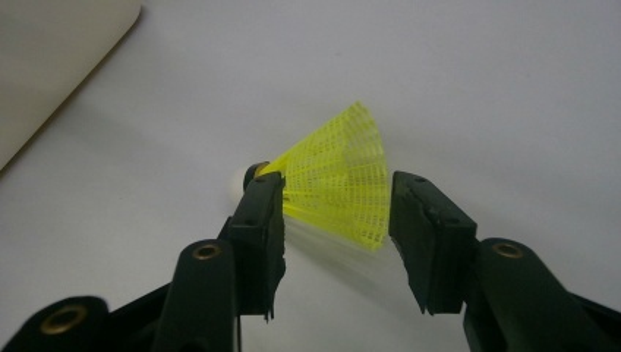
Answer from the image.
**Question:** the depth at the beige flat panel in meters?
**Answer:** About 0.214 m from the camera.

